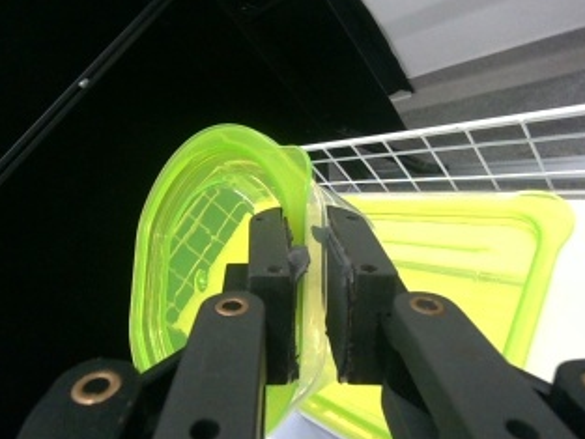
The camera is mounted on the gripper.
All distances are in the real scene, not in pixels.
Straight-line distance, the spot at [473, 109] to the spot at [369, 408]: 170.4 centimetres.
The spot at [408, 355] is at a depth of 6.8 centimetres.
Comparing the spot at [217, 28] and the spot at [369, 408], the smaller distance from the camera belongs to the spot at [369, 408].
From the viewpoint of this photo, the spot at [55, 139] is 100.8 centimetres away.
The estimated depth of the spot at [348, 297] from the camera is 8.4 centimetres.
